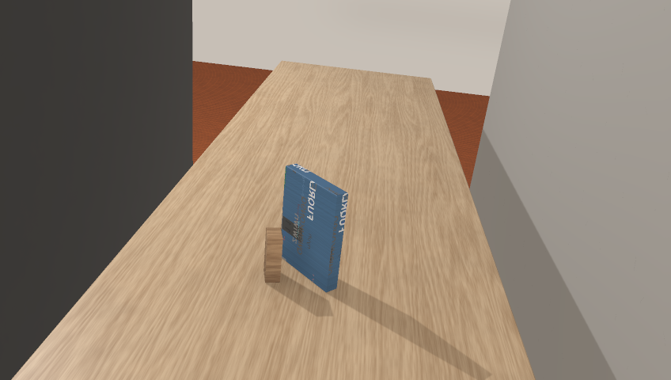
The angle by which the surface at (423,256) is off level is 0 degrees.
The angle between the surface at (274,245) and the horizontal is 90 degrees.
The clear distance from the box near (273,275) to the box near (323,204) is 0.022 m.
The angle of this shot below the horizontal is 24 degrees.
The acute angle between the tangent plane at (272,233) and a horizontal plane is 1 degree.
